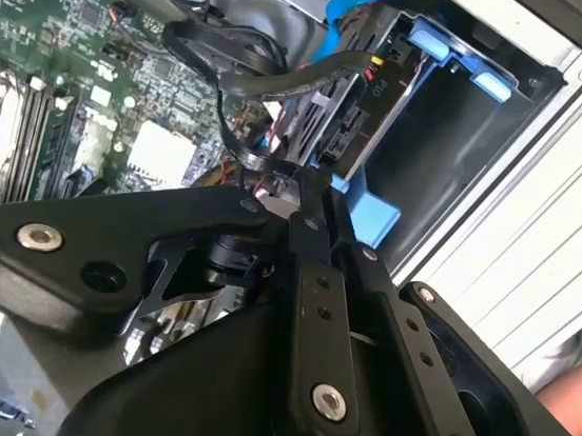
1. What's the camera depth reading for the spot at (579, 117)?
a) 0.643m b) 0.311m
b
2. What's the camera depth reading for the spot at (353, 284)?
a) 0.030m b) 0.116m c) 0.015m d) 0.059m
b
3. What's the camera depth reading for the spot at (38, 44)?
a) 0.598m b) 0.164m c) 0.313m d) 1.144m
c
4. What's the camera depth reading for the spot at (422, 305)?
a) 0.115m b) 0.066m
a
